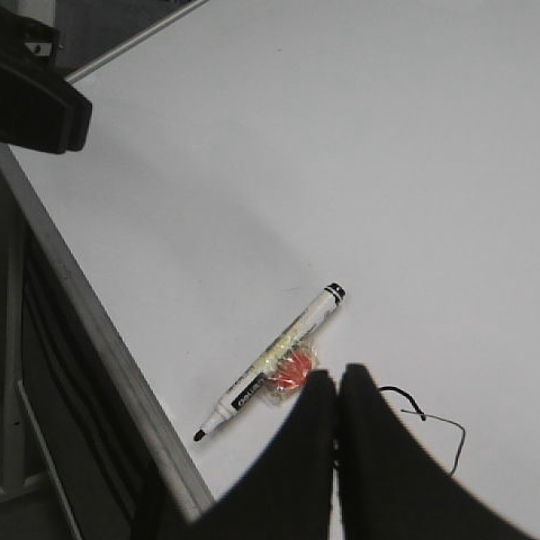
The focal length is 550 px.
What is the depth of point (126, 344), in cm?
42.6
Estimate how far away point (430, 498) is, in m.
0.068
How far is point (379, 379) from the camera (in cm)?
36.6
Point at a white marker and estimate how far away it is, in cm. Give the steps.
Position in the image: (264, 366)
Edges: (195, 440), (340, 287)
Size in pixels = sqrt((340 - 195)**2 + (440 - 287)**2) = 211 px
Physical size ~ 14.1 cm
Distance = focal length * physical size / size in pixels = 550 * 14.1 / 211 = 36.8 cm
